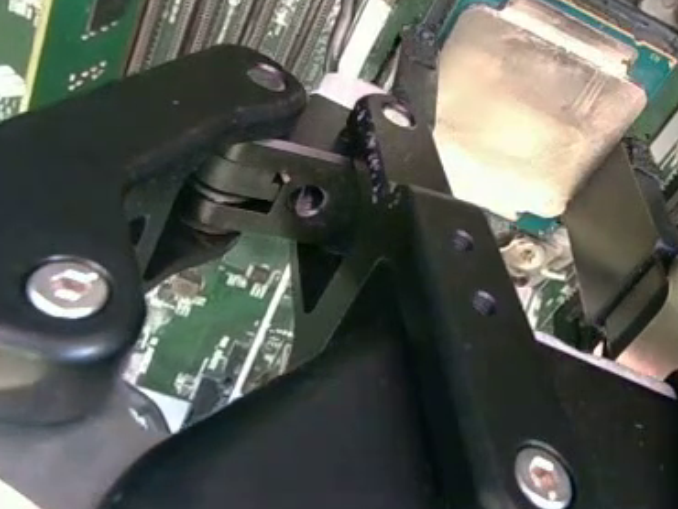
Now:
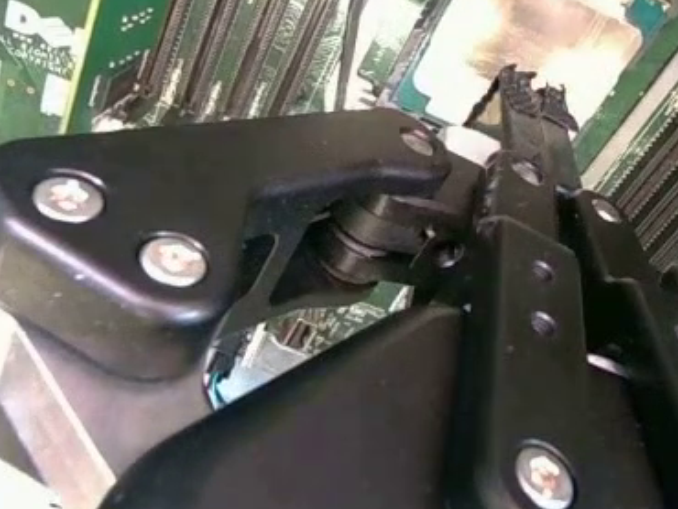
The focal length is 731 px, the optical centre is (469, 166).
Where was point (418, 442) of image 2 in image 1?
on the gripper
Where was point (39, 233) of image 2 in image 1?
moved
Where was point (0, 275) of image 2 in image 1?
out of view
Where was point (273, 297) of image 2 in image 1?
on the gripper
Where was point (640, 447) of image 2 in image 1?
on the gripper
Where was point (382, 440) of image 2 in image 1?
on the gripper
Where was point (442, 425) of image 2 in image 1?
on the gripper
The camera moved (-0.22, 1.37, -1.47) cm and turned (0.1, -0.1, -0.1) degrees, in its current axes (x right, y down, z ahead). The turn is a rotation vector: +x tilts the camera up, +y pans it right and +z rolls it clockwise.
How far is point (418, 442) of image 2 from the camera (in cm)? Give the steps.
Match in image 1: it moves with the camera, so can't triangulate
Estimated depth ≈ 6.7 cm
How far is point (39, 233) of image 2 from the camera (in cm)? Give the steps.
Match in image 1: it moved, so can't triangulate
Estimated depth ≈ 6.4 cm
